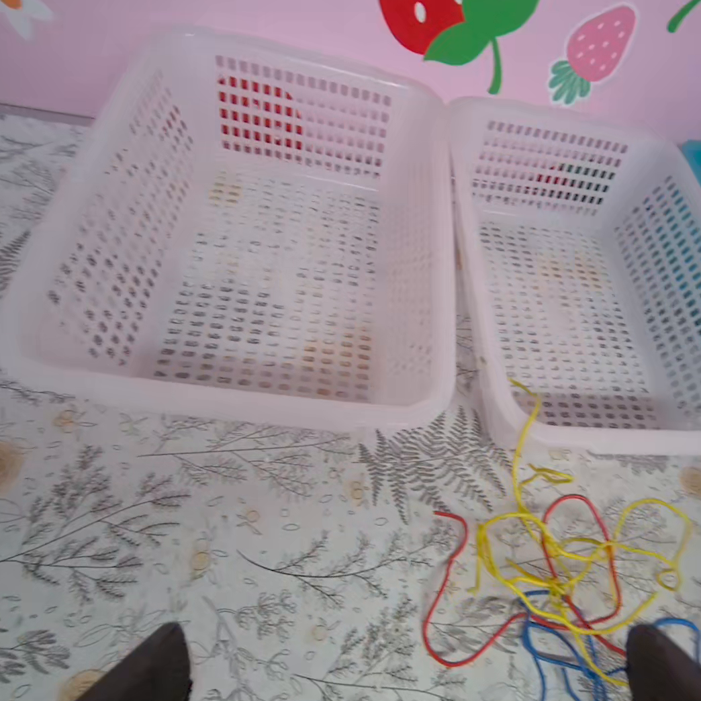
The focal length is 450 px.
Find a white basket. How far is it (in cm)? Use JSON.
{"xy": [235, 275], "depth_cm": 41.2}
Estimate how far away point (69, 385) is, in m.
0.241
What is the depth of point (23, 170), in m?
0.424
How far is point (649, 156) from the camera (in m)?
0.494
